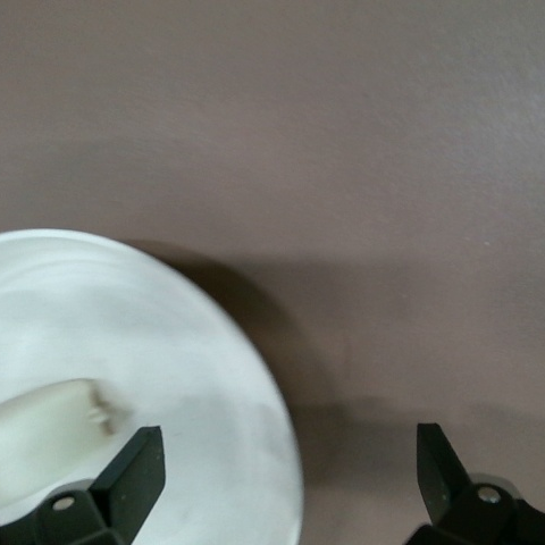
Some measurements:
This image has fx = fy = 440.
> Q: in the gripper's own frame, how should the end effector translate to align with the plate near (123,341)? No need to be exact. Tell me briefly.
Just 75 millimetres left and 27 millimetres up.
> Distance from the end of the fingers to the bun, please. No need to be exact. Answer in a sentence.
I'd put it at 124 millimetres.
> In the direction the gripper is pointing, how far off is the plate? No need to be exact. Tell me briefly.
Close to 32 millimetres.
